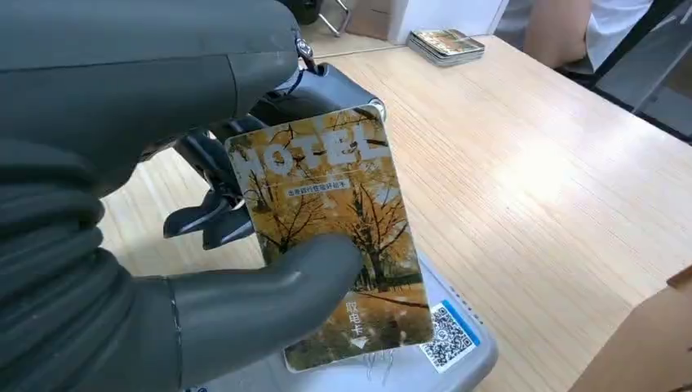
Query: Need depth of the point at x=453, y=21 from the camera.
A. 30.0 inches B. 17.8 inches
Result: B. 17.8 inches
